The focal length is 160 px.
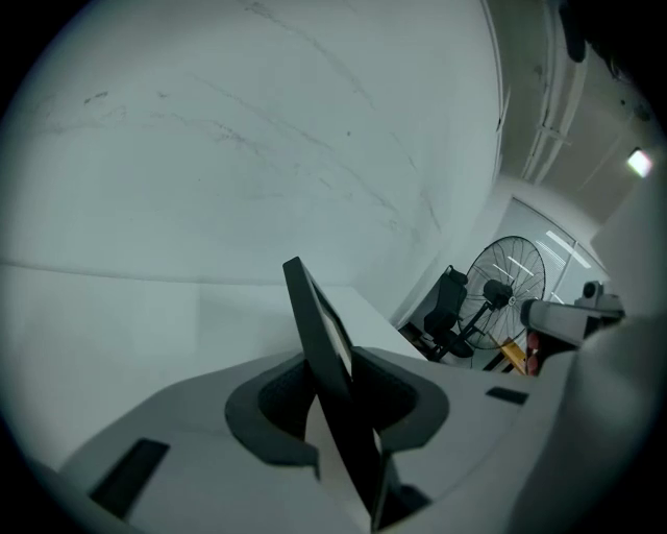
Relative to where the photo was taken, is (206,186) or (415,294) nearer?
(206,186)

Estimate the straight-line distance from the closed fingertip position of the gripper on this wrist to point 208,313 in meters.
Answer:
0.170

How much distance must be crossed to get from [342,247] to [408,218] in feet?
0.747

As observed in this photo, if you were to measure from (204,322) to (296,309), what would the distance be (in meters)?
0.143

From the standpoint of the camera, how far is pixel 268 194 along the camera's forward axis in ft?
0.548

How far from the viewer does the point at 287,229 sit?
0.211 metres

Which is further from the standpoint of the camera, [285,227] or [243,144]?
[285,227]

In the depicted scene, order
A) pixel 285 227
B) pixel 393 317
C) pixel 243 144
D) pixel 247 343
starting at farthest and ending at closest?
pixel 393 317 > pixel 285 227 > pixel 247 343 > pixel 243 144

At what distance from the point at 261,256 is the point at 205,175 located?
0.398 feet

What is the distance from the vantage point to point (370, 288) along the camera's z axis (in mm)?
505

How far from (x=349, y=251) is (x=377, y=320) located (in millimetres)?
164

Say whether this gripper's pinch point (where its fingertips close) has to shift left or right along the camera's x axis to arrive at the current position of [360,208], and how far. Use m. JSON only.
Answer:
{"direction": "right", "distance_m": 0.040}

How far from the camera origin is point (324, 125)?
0.495ft

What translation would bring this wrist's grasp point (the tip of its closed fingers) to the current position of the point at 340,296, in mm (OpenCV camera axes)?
(7, 12, 238)

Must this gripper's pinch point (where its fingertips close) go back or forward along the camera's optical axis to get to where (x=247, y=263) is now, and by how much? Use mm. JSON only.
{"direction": "forward", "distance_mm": 92}

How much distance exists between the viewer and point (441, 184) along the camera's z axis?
0.405 metres

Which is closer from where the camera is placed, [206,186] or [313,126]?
[206,186]

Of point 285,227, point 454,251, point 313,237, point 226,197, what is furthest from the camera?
point 454,251

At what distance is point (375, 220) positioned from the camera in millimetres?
317

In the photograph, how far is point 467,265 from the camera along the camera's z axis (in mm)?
1695

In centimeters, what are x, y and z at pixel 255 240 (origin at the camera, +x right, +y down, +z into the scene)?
(-10.1, -3.5, 19.1)

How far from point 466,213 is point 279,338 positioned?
1.240 metres

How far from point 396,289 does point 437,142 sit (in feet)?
1.920

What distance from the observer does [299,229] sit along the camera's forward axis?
224mm

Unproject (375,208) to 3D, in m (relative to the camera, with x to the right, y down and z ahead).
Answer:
(0.083, -0.118, 0.294)

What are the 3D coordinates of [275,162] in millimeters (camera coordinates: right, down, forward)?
(-64, -117, 149)

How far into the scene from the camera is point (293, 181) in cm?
17.6
